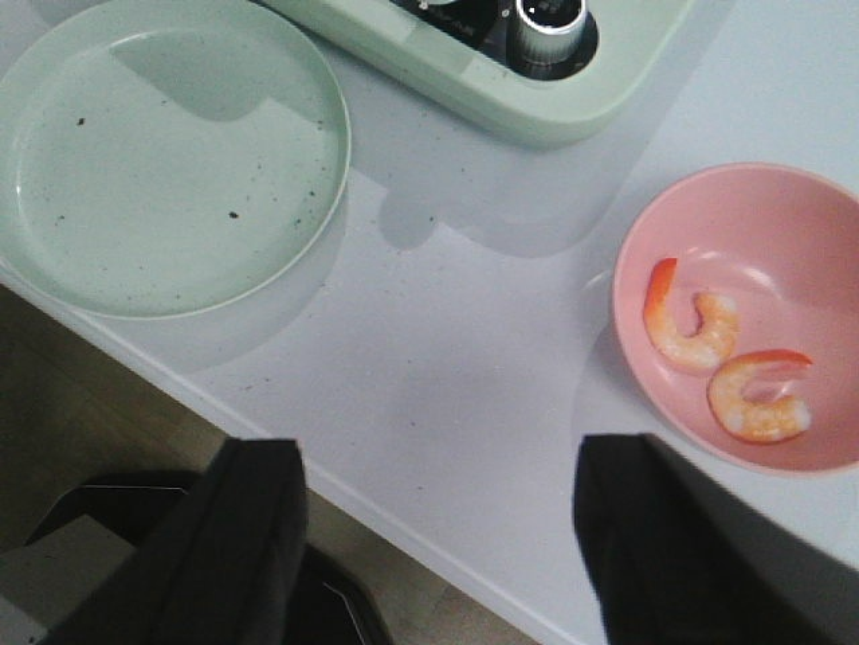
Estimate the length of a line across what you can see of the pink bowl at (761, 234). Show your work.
Actual size ≈ 13.0 cm
Edge pixels: (736, 164), (736, 461)
Apparent size = 461 - 164 = 297 px
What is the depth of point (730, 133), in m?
0.370
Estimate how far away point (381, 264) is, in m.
0.337
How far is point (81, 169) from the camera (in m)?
0.343
